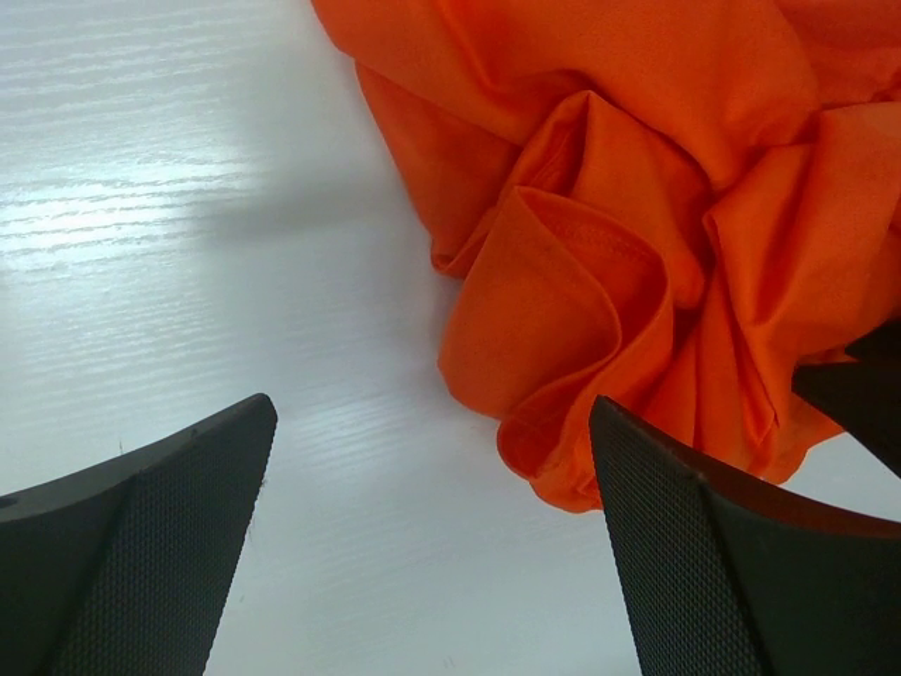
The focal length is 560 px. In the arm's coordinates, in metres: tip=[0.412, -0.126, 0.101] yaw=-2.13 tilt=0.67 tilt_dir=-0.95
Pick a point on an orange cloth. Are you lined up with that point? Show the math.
Orange cloth: at (655, 183)
Where the gripper would land if it went straight down: (376, 328)
Offset right in the picture ~ 0.095 m
Offset up in the picture ~ 0.059 m
Picture right, in the arm's axes = (cos(yaw), sin(yaw)) = (cos(-2.13), sin(-2.13)) = (-0.531, -0.848)
Picture up, in the arm's axes = (-sin(yaw), cos(yaw)) = (0.848, -0.531)
Move = offset right * picture right + offset up * picture up = 0.095 * (-0.531, -0.848) + 0.059 * (0.848, -0.531) = (0.000, -0.112) m
Goal = tip + move = (0.412, -0.126) + (0.000, -0.112) = (0.412, -0.238) m
Length of the move = sqrt(0.000**2 + (-0.112)**2) = 0.112 m
Lined up (within 0.02 m)? 0.112 >= 0.02, so no
